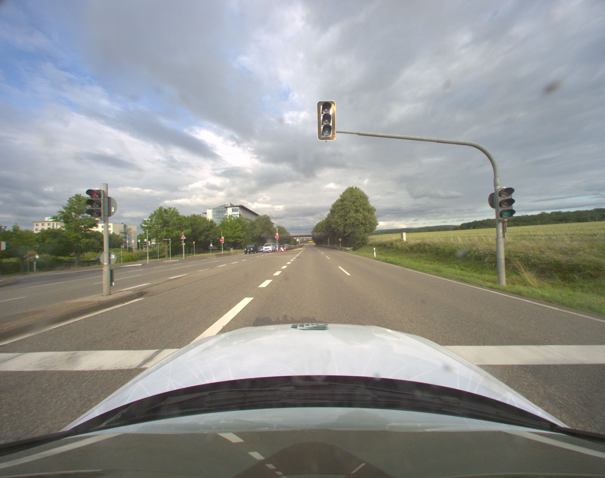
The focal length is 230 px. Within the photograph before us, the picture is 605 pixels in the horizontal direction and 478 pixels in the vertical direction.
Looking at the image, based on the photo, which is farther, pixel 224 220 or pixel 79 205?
pixel 224 220

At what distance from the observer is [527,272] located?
8.46 meters

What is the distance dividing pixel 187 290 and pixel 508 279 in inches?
472

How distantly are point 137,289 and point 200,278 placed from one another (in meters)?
2.49

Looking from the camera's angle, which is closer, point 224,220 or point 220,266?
point 220,266

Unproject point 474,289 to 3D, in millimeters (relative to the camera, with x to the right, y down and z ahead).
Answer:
(5318, 1609, 7172)

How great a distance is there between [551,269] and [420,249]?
12.2 meters

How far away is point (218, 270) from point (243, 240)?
66.6 meters

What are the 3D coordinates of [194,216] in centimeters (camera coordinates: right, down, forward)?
(-3297, -601, 6658)

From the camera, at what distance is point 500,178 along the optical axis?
8398 millimetres

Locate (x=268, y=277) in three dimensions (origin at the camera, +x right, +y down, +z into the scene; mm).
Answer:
(-1745, 1806, 10419)

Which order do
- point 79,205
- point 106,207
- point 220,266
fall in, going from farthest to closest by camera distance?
point 79,205, point 220,266, point 106,207

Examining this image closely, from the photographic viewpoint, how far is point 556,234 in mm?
16546

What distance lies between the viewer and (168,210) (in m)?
50.1

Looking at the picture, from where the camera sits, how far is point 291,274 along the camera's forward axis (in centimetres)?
1140

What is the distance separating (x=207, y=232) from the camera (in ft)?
181

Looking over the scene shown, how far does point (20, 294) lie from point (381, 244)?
111 feet

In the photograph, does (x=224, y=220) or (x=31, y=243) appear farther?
(x=224, y=220)

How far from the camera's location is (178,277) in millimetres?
11396

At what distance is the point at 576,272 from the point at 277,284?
1121 cm

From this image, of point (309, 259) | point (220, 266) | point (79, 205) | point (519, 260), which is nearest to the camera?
point (519, 260)

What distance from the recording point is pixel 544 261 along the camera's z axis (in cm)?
968

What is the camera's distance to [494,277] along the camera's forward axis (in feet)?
31.4
